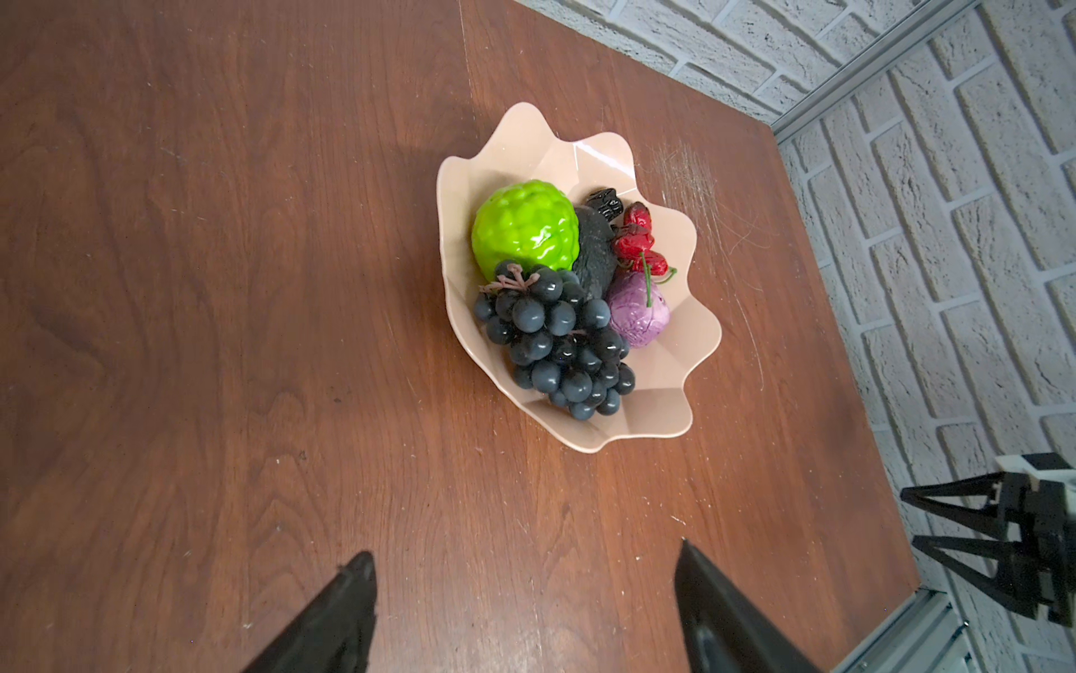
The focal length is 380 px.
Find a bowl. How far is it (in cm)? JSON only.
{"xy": [524, 152], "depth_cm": 29.9}
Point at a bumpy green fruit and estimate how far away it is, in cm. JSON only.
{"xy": [524, 227], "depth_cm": 23.7}
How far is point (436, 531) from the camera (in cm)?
24.0
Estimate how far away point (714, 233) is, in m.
0.48
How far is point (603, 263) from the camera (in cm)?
29.6
